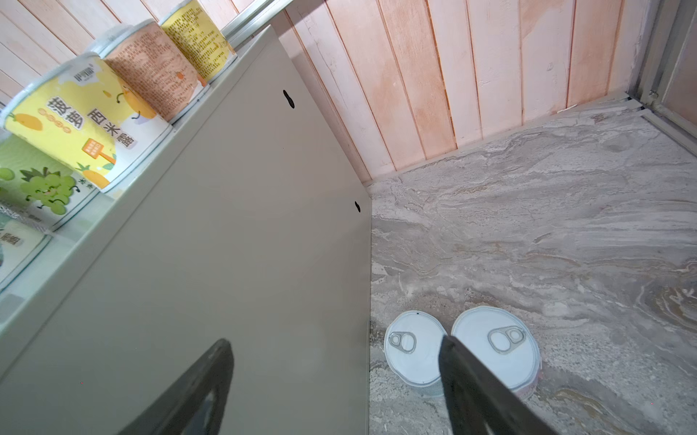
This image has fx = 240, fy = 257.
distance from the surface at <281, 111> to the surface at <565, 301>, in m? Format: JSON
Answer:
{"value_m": 0.399}
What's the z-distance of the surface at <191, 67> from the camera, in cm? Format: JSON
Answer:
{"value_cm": 23.7}
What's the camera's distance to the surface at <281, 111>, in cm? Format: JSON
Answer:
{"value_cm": 30.2}
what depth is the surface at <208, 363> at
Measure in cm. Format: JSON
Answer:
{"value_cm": 7.9}
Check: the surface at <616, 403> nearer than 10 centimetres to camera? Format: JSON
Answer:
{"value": false}
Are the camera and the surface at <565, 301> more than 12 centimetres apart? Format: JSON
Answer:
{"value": true}
